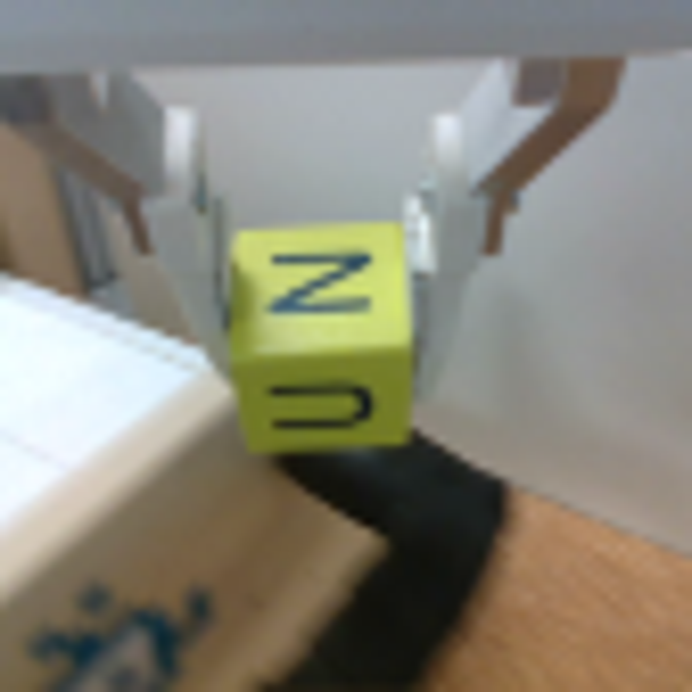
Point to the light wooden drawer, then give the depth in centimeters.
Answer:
(94, 473), 23.4 centimeters

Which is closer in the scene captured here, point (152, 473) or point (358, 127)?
point (152, 473)

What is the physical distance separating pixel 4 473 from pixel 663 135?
271 mm

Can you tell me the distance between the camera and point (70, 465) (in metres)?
0.318

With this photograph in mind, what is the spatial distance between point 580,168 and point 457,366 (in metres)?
0.128

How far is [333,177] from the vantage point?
428 mm

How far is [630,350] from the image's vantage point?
0.382 metres

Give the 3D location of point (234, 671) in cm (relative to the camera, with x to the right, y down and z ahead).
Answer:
(-4.1, 11.2, 30.1)

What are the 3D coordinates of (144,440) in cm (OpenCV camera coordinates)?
(-5.9, 2.6, 24.3)

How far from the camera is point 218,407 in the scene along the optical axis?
257 millimetres

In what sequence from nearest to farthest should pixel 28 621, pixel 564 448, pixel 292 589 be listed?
pixel 28 621 → pixel 292 589 → pixel 564 448

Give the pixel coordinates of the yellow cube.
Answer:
(325, 341)

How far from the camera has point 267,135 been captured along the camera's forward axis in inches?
17.37

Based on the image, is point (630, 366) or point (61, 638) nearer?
point (61, 638)

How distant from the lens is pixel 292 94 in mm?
418

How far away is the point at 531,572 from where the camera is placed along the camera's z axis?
16.17 inches

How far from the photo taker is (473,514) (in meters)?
0.248

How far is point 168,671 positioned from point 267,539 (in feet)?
0.171

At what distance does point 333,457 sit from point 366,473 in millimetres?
12
